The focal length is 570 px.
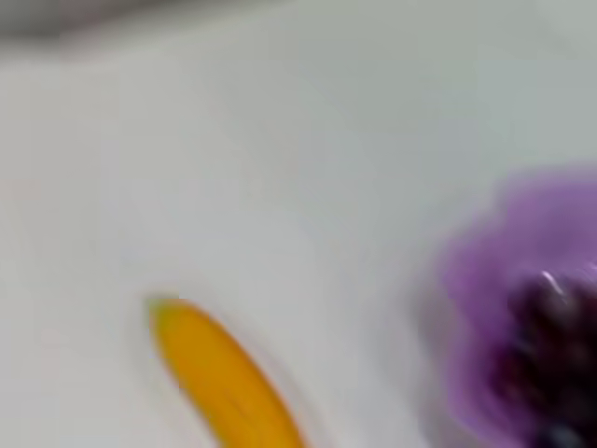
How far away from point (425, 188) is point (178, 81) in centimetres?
19.7

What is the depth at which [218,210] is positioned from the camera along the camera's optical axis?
36.9cm

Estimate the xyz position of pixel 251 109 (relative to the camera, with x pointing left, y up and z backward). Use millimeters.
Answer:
(30, 85, -413)

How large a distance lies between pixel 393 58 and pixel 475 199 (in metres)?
0.135

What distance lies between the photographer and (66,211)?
0.361 metres

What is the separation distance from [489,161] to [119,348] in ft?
0.879

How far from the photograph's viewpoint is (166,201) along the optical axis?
370 millimetres

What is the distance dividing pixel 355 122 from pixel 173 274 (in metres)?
0.170

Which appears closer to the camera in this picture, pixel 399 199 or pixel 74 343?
pixel 74 343

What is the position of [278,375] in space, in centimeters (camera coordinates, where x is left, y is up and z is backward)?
(0.8, -8.4, -31.9)

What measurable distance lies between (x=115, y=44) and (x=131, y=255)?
0.189 m

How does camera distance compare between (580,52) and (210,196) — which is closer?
(210,196)

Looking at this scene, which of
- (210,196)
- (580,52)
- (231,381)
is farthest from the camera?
(580,52)

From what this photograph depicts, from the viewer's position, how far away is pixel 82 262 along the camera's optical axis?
0.344 meters

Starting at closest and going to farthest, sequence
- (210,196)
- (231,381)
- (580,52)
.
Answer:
1. (231,381)
2. (210,196)
3. (580,52)

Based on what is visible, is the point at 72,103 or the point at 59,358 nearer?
the point at 59,358

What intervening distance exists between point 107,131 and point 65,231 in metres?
0.082

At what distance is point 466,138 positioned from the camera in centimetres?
39.9

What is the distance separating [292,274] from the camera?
0.350 metres

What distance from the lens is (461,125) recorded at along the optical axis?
1.329ft

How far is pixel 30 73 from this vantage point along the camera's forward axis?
0.419 metres

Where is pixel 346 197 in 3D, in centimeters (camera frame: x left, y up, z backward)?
(-3.6, 1.9, -37.9)

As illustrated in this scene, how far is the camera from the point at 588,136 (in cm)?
40.4
